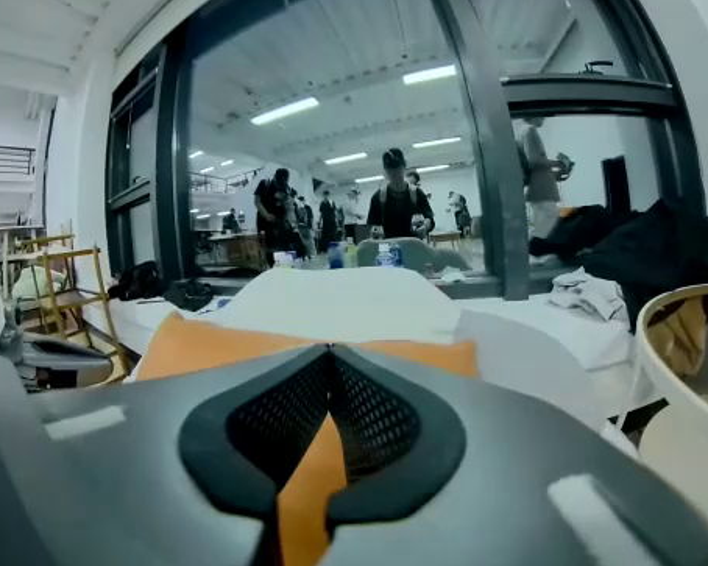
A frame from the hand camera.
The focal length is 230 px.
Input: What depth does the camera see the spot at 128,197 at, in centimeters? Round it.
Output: I'd estimate 118 cm.
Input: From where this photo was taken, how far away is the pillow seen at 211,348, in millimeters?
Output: Roughly 315 mm.
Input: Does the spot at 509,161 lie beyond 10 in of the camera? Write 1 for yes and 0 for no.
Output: 1
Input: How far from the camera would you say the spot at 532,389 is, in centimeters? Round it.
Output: The camera is 26 cm from the spot at 532,389.
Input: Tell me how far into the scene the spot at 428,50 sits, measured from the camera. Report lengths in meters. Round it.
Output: I'd say 2.05 m.
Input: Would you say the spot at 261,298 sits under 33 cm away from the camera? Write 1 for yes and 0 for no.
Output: 0
